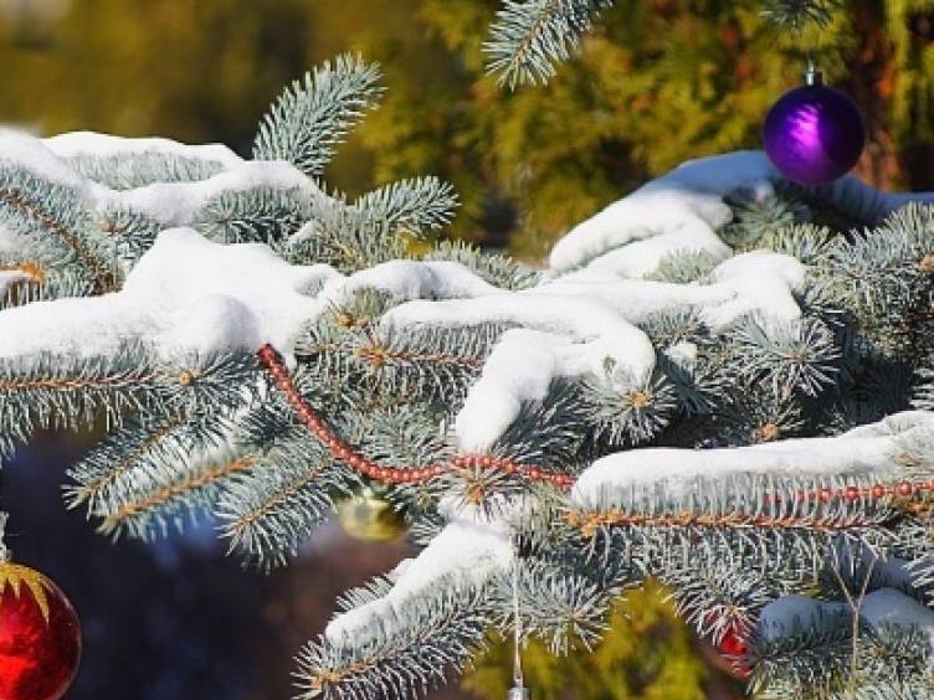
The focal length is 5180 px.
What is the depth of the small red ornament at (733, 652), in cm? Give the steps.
Edges: (736, 627), (736, 676)
Actual span ≈ 2.6 cm
Apparent span = 676 - 627 = 49 px
Depth = focal length * actual span / apparent span = 5180 * 2.6 / 49 = 274.9 cm
